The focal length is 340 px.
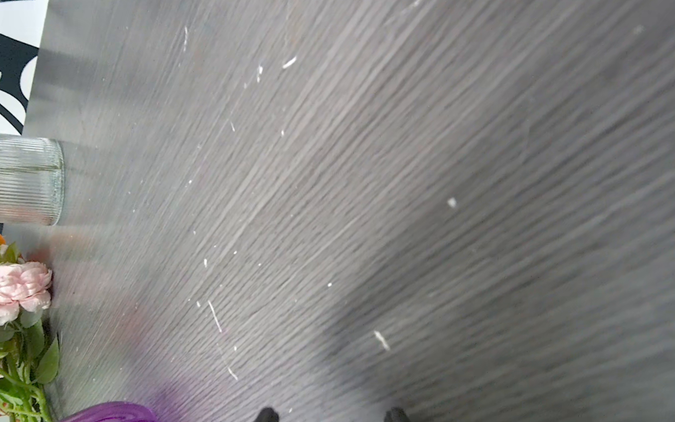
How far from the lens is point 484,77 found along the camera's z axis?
8.2 centimetres

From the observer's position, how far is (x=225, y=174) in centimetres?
15.4

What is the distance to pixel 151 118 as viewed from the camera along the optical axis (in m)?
0.209

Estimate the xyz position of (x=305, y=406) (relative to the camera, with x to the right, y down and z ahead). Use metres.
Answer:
(-0.011, 0.065, 0.116)

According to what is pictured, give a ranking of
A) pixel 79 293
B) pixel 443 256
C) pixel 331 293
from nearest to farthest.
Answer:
pixel 443 256 → pixel 331 293 → pixel 79 293

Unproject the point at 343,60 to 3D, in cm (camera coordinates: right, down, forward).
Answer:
(0.2, -4.5, 11.2)

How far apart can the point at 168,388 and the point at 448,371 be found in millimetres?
169

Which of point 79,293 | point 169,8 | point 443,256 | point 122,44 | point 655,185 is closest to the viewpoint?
point 655,185

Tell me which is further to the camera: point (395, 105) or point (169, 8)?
point (169, 8)

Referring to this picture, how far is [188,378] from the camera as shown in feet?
0.557

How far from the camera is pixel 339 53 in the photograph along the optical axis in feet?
0.370

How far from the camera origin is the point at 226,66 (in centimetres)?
15.6

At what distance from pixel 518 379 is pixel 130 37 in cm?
28.1

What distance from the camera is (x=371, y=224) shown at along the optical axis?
0.102m

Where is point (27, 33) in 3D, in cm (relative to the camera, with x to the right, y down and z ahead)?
(-39.8, -21.2, 44.3)

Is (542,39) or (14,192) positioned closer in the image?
(542,39)

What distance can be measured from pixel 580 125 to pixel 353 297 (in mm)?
71

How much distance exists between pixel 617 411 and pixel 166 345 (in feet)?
0.656

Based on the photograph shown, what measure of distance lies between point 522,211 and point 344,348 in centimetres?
6.5

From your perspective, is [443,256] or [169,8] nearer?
[443,256]

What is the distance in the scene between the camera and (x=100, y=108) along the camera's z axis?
0.272 m

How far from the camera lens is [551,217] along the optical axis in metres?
0.072

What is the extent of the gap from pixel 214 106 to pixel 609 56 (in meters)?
0.147
